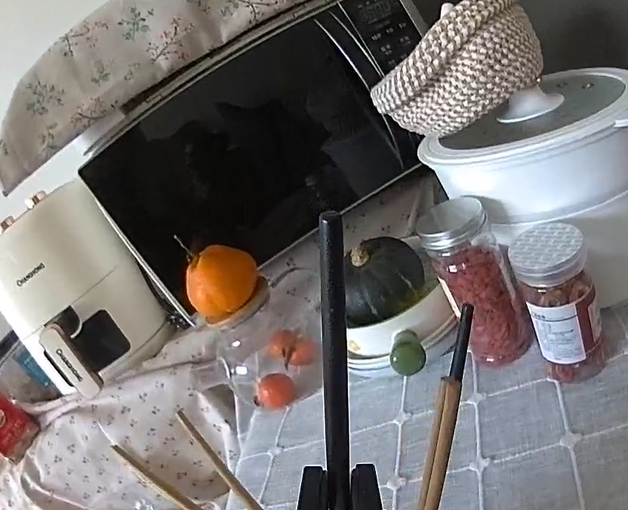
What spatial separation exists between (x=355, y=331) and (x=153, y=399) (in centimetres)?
32.9

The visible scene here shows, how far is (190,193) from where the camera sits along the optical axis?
1.769 feet

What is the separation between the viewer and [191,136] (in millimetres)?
522

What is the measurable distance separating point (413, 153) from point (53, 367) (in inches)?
23.14

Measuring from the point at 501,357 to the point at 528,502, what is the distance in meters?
0.148

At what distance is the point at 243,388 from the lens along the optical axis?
1.733 ft

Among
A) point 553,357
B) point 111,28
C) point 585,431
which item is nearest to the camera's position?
point 585,431

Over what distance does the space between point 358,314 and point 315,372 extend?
12.0cm

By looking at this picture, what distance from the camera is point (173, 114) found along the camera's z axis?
509mm

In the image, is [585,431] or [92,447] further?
[92,447]

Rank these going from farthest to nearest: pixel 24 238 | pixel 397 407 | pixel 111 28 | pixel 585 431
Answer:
pixel 24 238, pixel 111 28, pixel 397 407, pixel 585 431

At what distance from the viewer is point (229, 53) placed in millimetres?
509

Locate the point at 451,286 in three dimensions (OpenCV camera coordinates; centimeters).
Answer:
(11.1, 2.3, 36.5)

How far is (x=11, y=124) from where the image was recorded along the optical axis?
0.429m

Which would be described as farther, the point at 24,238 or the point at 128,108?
the point at 24,238

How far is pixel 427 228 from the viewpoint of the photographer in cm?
35.8

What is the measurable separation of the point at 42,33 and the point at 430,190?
29.94 inches

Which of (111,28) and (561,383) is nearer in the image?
(561,383)

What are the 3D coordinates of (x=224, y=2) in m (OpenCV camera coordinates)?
(-0.104, -0.299, 0.478)

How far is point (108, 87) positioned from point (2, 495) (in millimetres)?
655

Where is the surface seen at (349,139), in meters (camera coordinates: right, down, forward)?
(0.043, -0.146, 0.572)

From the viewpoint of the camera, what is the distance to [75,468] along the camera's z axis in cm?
58.3

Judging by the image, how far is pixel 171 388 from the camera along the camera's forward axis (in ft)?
1.928
